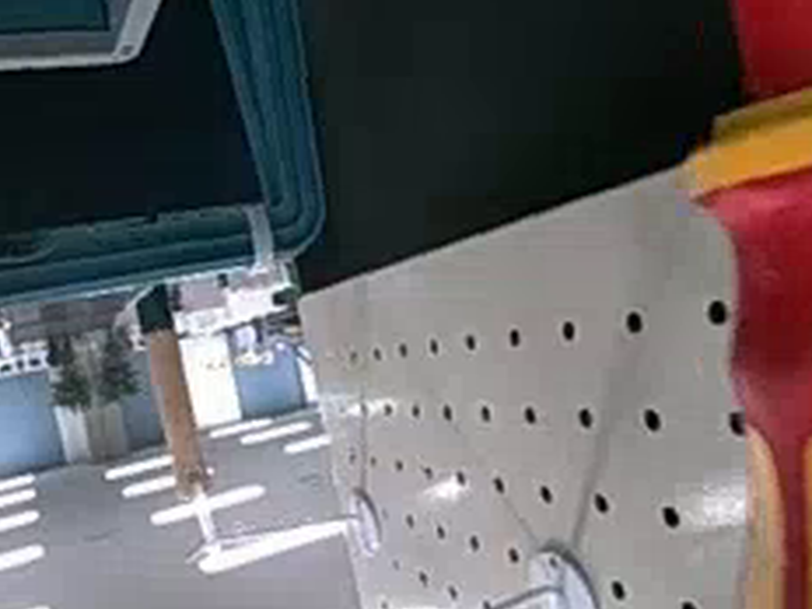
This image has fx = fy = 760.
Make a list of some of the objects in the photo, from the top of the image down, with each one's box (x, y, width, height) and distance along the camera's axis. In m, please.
- green potted plant: [98, 329, 42, 73], 5.281 m
- green potted plant: [52, 364, 42, 49], 5.173 m
- metal pegboard hook: [189, 490, 193, 74], 0.435 m

